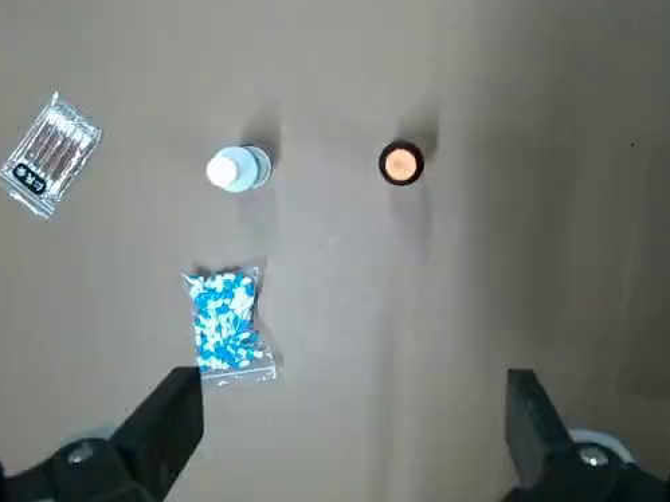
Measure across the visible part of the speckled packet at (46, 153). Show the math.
Physical size ~ 7.3 cm
Edges: (25, 138), (76, 175)
Apparent size = sqrt((76 - 25)**2 + (175 - 138)**2) = 63 px
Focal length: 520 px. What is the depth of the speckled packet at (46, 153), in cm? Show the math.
Depth = focal length * physical size / apparent size = 520 * 7.3 / 63 = 60.3 cm
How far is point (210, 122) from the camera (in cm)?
58.5
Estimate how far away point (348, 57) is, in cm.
57.0
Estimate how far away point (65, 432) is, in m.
0.64
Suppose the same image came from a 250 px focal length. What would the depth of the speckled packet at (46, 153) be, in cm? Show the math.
Depth = focal length * physical size / apparent size = 250 * 7.3 / 63 = 29.0 cm
